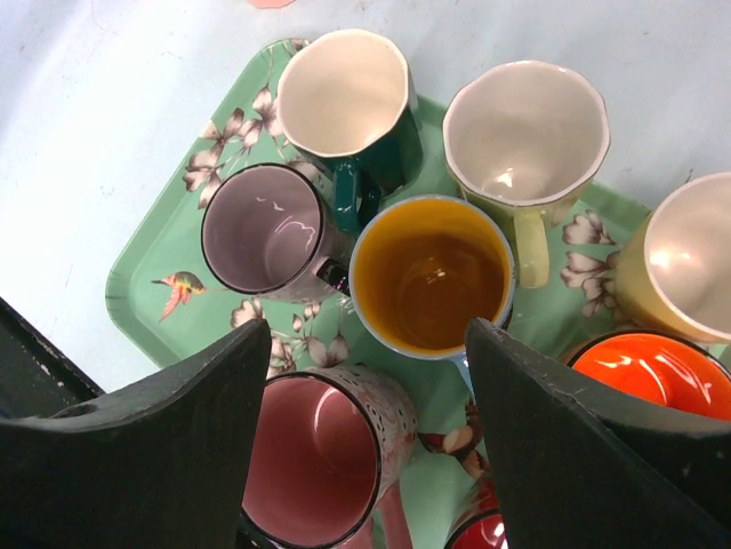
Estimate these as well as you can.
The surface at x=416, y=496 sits thirty-two centimetres from the camera.
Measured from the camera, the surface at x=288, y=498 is twenty-six centimetres away.
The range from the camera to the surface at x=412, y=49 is thirty-nine centimetres.
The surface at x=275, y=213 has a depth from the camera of thirty-six centimetres.
